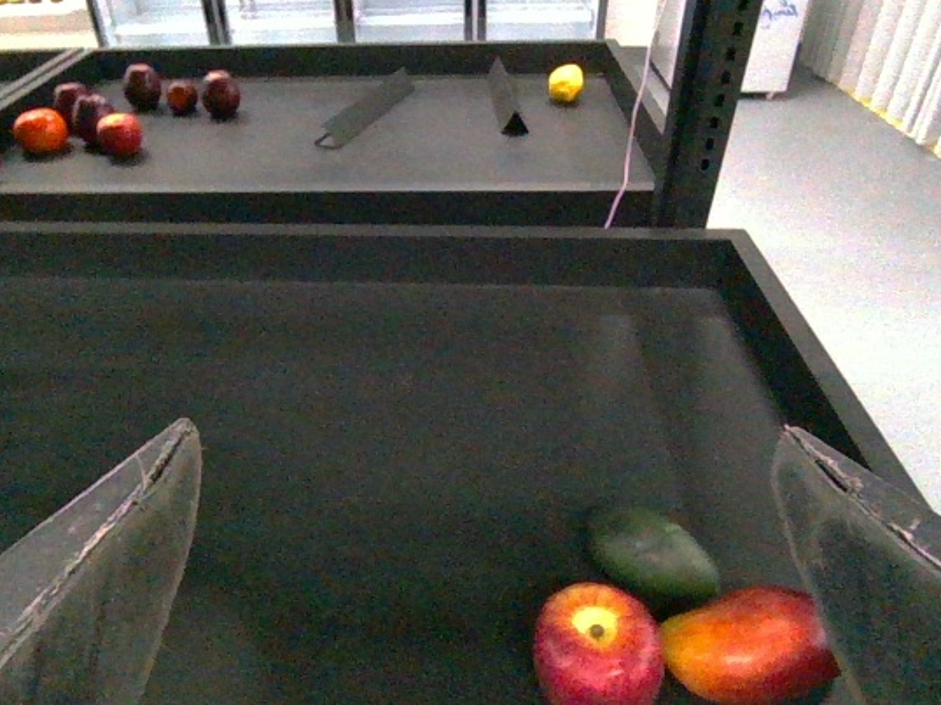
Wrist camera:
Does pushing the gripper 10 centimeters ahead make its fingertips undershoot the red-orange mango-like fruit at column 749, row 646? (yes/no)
Yes
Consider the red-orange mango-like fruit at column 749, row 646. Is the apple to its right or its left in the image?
left
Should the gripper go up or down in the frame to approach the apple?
down
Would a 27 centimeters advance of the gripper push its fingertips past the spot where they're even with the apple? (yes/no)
Yes
